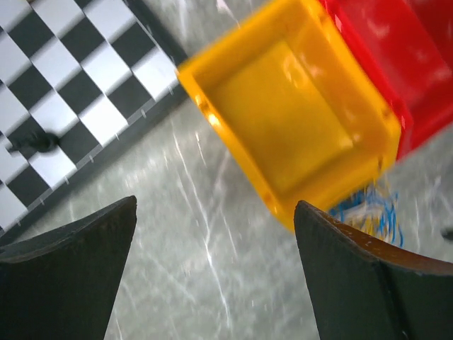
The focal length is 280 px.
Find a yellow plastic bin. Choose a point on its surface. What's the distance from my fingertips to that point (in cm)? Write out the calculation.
Where the fingertips would meet: pixel (214, 204), depth ≈ 14.9 cm
Yellow plastic bin: pixel (280, 88), depth ≈ 28.8 cm
Forward = object depth - fingertip depth = 28.8 - 14.9 = 13.9 cm
Right of the fingertips ≈ 6.3 cm
Down from the fingertips ≈ -10.5 cm
Total distance = sqrt(forward^2 + right^2 + down^2) = sqrt(13.9^2 + 6.3^2 + (-10.5)^2) = 18.5 cm
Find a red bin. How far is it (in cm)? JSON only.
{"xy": [400, 40], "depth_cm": 27.9}
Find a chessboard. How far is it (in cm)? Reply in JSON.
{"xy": [88, 66], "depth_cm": 27.1}
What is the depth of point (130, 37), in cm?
26.7
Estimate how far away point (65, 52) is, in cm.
27.0
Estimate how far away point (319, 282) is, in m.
0.107
